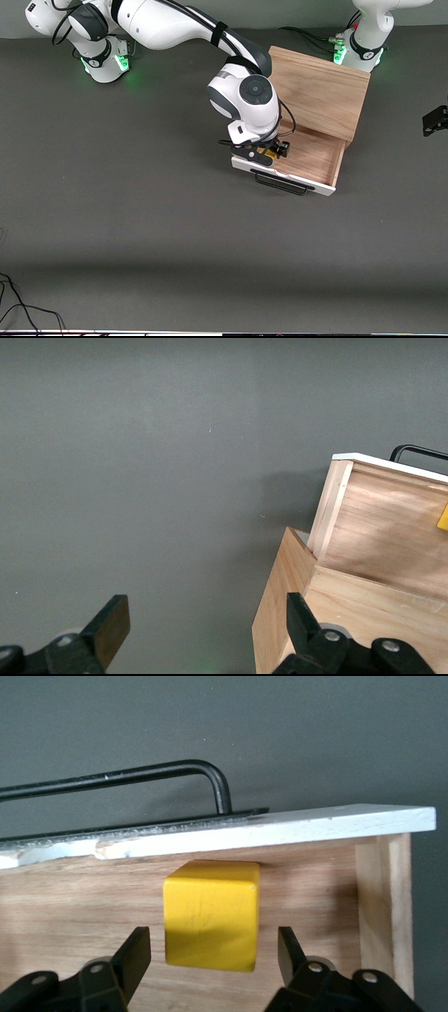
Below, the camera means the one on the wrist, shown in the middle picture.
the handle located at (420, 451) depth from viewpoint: 15.6 in
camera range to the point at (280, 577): 20.4 in
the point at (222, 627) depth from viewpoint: 25.1 in
